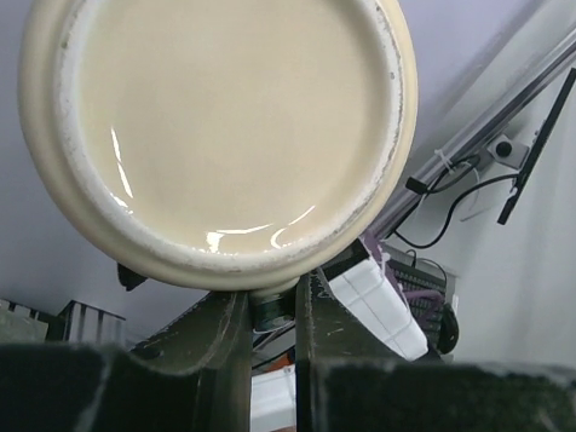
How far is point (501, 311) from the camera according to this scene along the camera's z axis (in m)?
1.15

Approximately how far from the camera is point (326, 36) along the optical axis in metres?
0.10

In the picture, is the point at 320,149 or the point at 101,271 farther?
the point at 101,271

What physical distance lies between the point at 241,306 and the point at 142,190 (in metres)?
0.03

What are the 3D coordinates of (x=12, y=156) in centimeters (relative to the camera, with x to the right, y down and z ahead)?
(-34.6, -7.5, 59.7)

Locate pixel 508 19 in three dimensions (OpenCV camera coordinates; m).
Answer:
(0.344, -0.305, 0.719)

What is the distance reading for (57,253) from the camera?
69.3cm

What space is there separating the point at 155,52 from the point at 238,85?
0.02m

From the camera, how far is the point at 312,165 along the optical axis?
4.09 inches

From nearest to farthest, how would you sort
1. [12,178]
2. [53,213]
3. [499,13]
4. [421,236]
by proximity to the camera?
1. [12,178]
2. [53,213]
3. [499,13]
4. [421,236]

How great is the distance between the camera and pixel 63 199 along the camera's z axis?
9.5 cm

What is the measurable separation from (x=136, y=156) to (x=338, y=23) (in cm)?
5.0

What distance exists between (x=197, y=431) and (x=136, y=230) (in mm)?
53

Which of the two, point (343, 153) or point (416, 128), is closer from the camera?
point (343, 153)

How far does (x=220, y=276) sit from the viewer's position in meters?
0.10

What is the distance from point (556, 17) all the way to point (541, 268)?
0.58m

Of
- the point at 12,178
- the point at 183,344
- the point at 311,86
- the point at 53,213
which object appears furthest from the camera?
the point at 53,213

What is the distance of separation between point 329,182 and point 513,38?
2.549 feet

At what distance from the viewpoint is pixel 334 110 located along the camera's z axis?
103 mm

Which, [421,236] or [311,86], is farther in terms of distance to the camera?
[421,236]

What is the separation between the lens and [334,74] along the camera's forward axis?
0.10m

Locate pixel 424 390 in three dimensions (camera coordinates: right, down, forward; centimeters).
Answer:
(0.9, 1.2, 3.2)

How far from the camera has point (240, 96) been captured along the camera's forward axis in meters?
0.10
